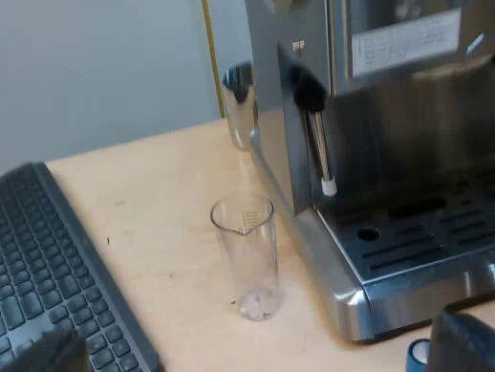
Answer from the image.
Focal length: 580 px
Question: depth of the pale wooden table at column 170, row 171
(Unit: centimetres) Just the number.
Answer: 74.5

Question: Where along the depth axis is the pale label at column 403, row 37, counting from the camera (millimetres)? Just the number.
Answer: 348

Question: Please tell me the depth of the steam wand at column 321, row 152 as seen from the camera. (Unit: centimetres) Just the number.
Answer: 50.5

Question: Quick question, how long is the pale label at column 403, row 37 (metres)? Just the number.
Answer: 0.069

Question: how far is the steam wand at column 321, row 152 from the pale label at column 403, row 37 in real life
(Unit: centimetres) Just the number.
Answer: 16.7

